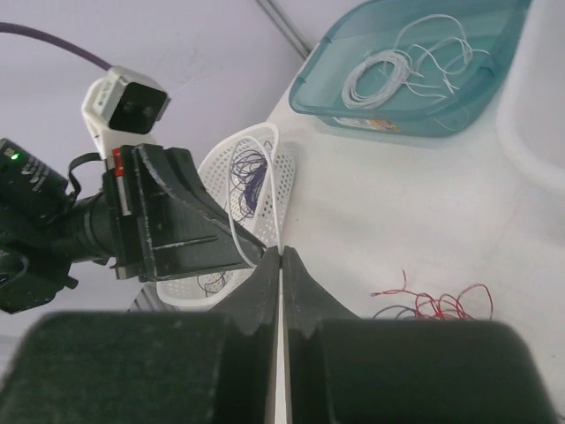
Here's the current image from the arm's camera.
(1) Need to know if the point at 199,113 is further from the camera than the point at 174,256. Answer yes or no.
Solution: yes
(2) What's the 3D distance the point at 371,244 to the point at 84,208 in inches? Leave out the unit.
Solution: 13.7
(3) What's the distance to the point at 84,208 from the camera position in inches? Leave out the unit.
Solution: 10.9
